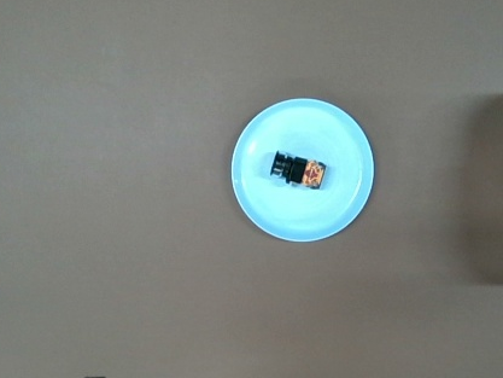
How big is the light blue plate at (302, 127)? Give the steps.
Physical size ≈ 18.5 cm
Edges: (302, 99), (302, 240)
Size in pixels = 240 - 99 = 141 px
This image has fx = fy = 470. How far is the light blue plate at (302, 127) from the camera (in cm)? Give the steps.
Depth = focal length · physical size / size in pixels = 470 · 18.5 / 141 = 61.7 cm
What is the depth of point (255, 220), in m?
0.623
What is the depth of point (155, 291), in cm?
65.3
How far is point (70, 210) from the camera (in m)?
0.640
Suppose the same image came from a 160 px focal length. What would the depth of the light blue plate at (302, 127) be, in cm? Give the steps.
Depth = focal length · physical size / size in pixels = 160 · 18.5 / 141 = 21.0 cm
